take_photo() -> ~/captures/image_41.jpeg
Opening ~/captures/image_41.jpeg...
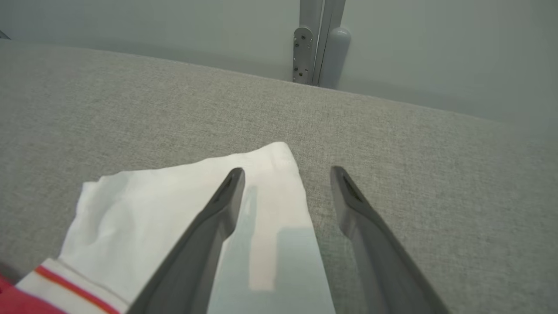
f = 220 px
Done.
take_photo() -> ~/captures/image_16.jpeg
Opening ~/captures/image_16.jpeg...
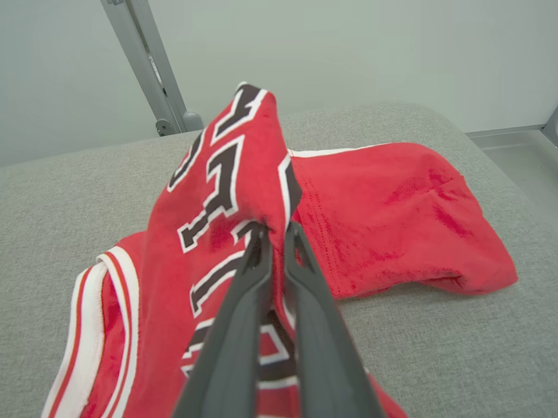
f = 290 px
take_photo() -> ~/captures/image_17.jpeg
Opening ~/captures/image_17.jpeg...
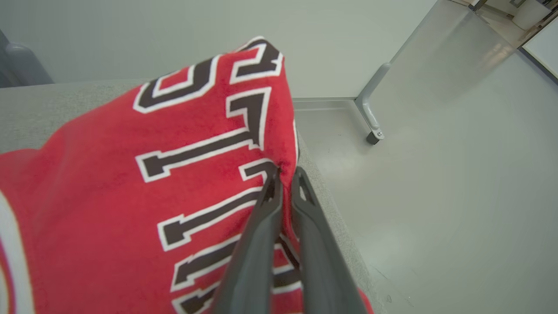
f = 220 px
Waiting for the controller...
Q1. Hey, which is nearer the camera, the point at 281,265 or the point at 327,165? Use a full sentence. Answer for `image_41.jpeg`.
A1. In the depth comparison of the point at 281,265 and the point at 327,165, the closer one is the point at 281,265.

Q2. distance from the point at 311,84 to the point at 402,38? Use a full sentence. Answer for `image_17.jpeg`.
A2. A straight line from the point at 311,84 to the point at 402,38 would be 13.1 in long.

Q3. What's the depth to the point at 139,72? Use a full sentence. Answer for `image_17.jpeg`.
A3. The depth at the point at 139,72 is 19.9 in.

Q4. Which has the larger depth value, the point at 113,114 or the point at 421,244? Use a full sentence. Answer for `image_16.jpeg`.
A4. Given the point at 113,114 and the point at 421,244, the farther one from the lens is the point at 113,114.

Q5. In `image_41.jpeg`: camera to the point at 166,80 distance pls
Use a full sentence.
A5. Seen from the camera, the point at 166,80 lies at a depth of 7.8 in.

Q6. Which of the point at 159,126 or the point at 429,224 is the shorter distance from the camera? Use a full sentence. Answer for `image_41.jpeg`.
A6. Of the point at 159,126 and the point at 429,224, the shallower in depth is the point at 429,224.

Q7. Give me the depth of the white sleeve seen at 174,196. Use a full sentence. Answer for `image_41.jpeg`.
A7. Judging by eye, the white sleeve seen at 174,196 is 5.5 in from the camera.

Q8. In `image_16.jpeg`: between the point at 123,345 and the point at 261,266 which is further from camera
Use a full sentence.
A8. Between the point at 261,266 and the point at 123,345, the one that lies farther from the camera is the point at 123,345.

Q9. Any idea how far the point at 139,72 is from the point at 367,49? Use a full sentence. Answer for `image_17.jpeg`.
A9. As the crow flies, the point at 139,72 to the point at 367,49 is 26.6 in.

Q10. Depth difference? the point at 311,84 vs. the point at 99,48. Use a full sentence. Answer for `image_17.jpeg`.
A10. The point at 311,84 sits deeper in the scene than the point at 99,48, by 12.8 in.

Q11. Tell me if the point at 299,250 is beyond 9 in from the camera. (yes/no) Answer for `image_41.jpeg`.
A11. no

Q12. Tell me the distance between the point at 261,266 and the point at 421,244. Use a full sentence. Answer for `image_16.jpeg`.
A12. The Euclidean distance from the point at 261,266 to the point at 421,244 measures 6.6 in.

